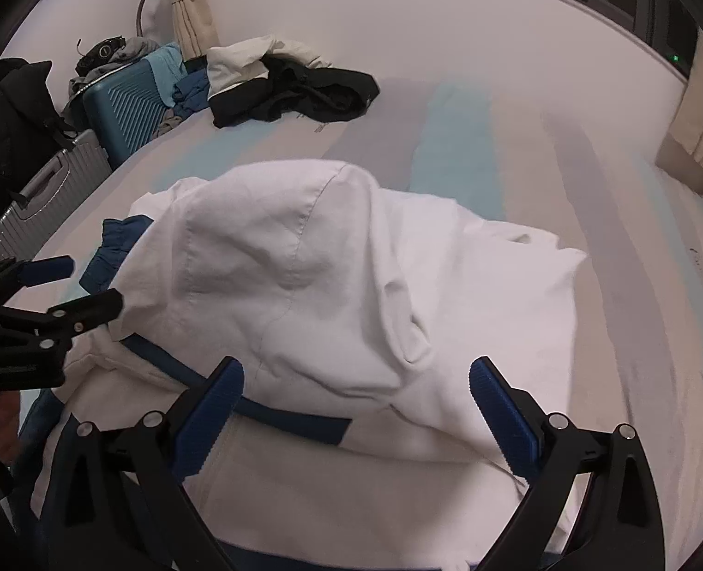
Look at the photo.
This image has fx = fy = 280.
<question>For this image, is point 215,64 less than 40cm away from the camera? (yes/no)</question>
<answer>no</answer>
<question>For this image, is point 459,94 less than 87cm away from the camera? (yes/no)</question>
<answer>yes</answer>
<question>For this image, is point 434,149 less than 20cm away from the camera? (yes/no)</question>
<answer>no</answer>
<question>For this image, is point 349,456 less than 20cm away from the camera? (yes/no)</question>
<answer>yes</answer>
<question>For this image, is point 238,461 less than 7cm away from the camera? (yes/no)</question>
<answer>no</answer>
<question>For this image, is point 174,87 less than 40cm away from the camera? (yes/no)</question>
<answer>no</answer>
